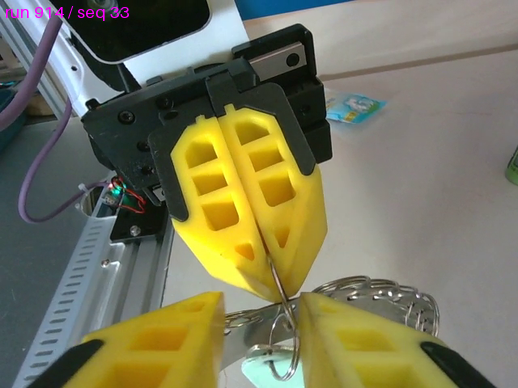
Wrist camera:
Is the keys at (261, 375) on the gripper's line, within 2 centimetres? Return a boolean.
False
